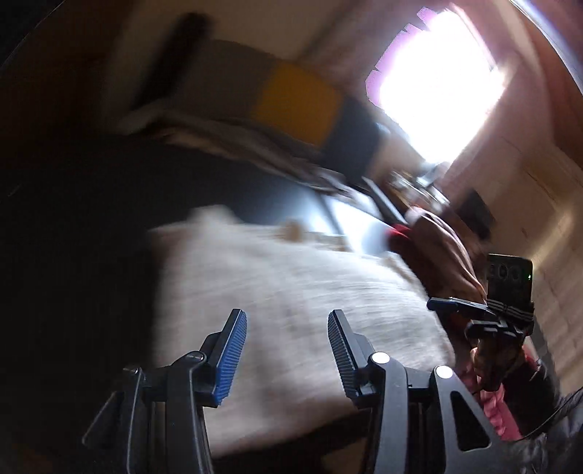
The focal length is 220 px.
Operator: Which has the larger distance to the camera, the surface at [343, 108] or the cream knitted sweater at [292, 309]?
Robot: The surface at [343, 108] is further away.
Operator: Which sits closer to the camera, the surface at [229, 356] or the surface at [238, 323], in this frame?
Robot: That's the surface at [229, 356].
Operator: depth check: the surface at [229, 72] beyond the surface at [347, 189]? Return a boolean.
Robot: false
